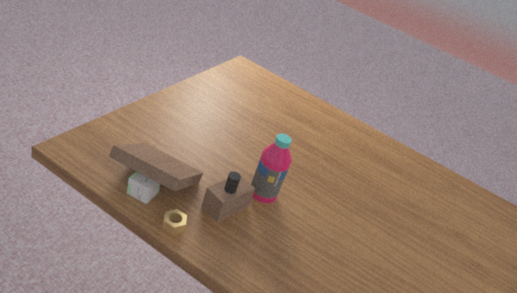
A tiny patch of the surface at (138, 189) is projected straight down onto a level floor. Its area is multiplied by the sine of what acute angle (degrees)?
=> 0 degrees
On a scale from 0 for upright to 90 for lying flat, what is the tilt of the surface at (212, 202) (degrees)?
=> 0 degrees
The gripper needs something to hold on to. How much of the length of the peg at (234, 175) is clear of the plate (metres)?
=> 0.035 m
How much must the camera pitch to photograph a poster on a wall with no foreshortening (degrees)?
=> 35 degrees
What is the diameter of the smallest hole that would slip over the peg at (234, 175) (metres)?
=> 0.024 m
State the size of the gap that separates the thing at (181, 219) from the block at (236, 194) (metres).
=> 0.053 m
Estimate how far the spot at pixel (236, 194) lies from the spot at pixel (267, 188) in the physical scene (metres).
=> 0.080 m
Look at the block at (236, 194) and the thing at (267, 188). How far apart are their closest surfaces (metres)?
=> 0.027 m
